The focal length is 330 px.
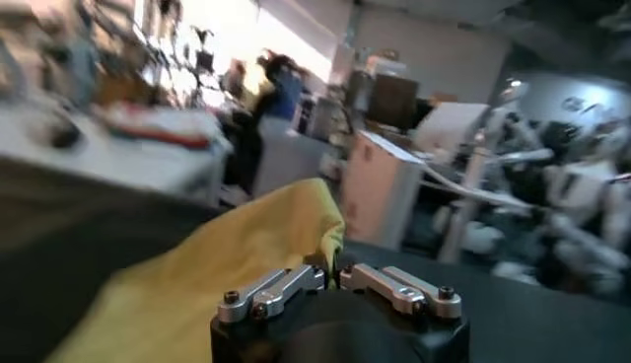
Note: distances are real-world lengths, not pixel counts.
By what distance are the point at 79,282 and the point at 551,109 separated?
849.2 centimetres

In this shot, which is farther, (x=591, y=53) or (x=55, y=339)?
(x=591, y=53)

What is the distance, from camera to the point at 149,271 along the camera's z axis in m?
0.41

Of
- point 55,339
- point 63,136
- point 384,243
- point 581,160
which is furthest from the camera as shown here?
point 581,160

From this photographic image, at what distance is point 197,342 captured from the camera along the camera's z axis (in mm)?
318

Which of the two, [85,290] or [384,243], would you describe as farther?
[384,243]

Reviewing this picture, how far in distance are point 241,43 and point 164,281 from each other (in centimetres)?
741.4

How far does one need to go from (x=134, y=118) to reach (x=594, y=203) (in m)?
2.18

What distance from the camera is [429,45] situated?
7051 mm

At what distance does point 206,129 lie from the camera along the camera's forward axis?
96.7 centimetres

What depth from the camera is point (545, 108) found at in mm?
6835

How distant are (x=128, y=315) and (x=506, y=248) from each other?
362.7 centimetres

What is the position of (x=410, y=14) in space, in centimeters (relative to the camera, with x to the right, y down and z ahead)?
(201.2, -357.2, 684.0)

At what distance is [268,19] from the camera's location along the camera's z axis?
22.485 ft

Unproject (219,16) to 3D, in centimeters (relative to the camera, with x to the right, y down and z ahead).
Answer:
(-200.0, -344.0, 666.6)

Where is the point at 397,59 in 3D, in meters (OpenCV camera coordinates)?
(1.807, -2.712, 7.129)

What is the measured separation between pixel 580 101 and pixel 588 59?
2.682 ft

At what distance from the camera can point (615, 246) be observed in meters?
1.63

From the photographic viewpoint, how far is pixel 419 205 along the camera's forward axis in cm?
373.7

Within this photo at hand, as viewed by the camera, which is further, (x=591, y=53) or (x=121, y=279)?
(x=591, y=53)

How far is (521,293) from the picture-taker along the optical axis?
24.79 inches

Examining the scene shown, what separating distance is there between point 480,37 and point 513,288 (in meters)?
7.85

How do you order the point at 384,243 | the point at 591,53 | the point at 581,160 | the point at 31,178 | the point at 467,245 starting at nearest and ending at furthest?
the point at 31,178, the point at 384,243, the point at 581,160, the point at 467,245, the point at 591,53
